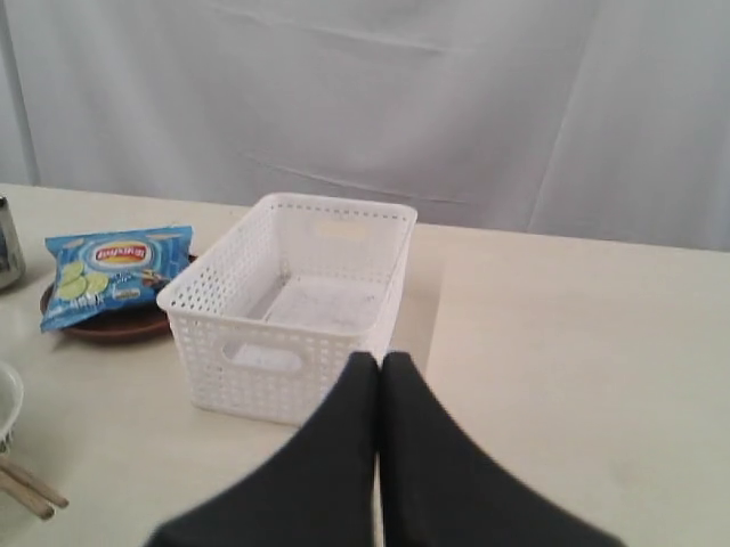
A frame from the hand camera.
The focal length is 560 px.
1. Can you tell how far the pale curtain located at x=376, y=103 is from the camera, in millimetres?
~1060 mm.
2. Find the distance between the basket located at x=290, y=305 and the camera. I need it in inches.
~20.6 in.
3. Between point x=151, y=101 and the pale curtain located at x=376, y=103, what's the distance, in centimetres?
~45.2 cm.
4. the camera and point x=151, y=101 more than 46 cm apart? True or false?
True.
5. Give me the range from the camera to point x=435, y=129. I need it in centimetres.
~106.7 cm.
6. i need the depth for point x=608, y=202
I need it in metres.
~1.076 m.
